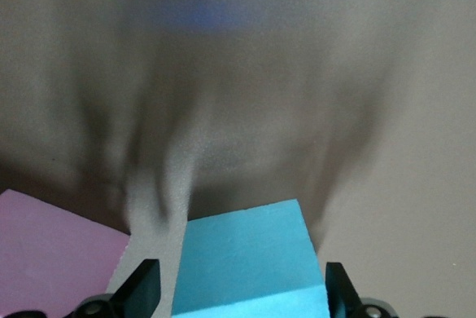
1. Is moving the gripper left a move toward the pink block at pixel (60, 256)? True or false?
True
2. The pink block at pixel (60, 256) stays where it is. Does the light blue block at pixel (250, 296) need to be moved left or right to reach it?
Left
